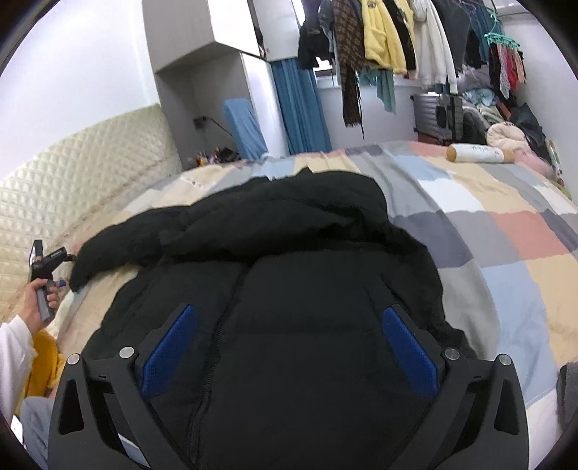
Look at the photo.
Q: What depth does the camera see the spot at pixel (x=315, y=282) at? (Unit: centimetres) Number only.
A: 27.8
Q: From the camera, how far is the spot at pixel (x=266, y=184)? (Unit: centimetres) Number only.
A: 39.3
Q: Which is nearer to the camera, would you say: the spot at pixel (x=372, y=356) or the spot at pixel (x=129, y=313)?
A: spot at pixel (x=372, y=356)
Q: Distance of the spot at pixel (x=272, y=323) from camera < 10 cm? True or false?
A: false
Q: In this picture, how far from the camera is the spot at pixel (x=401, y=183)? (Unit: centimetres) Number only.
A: 53.8
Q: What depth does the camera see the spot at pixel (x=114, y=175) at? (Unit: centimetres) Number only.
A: 74.1
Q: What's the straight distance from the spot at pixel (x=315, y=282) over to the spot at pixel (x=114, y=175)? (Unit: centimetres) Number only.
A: 99.2
